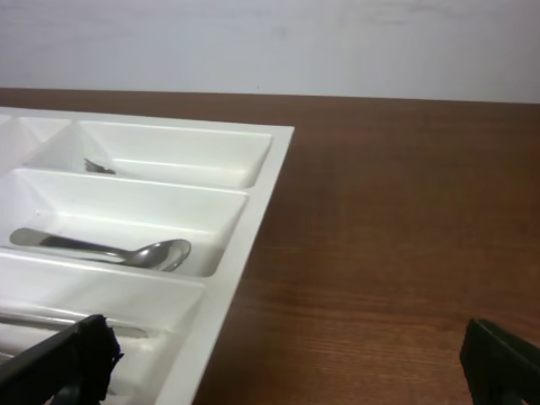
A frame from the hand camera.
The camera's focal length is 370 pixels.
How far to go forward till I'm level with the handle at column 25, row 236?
22.5cm
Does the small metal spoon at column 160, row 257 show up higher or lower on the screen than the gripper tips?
higher
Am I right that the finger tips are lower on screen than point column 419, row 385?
no
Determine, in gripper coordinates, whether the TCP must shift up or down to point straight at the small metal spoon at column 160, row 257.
down
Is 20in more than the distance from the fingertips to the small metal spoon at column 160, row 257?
yes
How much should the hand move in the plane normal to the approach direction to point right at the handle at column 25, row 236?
left by 24.9cm; down by 10.2cm
